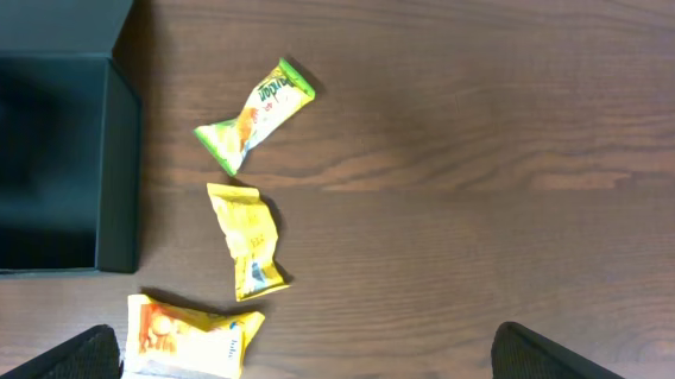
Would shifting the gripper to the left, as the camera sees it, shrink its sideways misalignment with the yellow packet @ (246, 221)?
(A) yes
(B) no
(A)
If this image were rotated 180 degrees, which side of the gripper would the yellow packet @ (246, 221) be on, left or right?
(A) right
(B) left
(A)
